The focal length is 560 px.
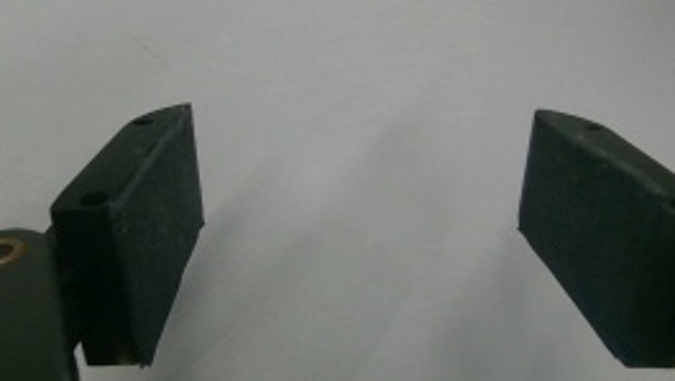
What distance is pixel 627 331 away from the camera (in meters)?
0.081

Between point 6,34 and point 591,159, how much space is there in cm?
13.8

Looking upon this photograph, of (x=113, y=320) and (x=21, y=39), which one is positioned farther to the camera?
(x=21, y=39)

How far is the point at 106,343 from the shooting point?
7.5cm

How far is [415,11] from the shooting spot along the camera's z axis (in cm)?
16.1

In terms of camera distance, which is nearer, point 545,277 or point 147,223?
point 147,223

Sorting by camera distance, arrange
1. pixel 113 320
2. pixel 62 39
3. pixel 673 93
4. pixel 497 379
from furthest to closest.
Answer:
pixel 673 93 → pixel 62 39 → pixel 497 379 → pixel 113 320

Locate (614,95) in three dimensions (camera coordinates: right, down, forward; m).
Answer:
(0.079, -0.027, 0.158)

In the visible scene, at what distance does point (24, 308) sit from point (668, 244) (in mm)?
79

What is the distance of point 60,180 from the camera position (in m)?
0.122

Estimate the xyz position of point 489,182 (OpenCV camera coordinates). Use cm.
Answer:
(3.8, -0.2, 13.9)

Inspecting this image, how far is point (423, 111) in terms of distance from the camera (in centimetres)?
14.6

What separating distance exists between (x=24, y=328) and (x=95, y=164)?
0.028m

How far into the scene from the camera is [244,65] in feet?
0.471

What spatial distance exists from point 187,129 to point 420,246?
0.060 m

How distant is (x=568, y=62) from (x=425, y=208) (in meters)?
0.069

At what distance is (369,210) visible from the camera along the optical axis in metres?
0.131

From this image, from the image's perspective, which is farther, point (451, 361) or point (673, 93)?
point (673, 93)

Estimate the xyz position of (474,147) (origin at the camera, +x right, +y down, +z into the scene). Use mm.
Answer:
(35, -11, 143)

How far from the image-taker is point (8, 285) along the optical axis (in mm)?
63

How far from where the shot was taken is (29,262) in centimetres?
6.7

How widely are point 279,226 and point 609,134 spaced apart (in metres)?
0.069

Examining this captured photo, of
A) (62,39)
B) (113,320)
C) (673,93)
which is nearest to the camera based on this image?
(113,320)
